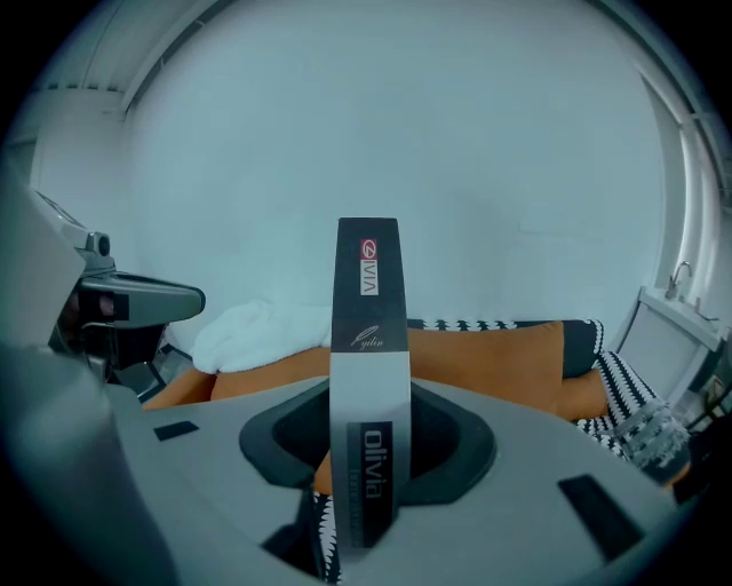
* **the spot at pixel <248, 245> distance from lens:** 56 cm.
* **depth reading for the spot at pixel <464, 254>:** 44 cm.
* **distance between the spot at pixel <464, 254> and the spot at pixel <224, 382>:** 80 cm.
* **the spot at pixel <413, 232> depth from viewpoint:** 45 cm.
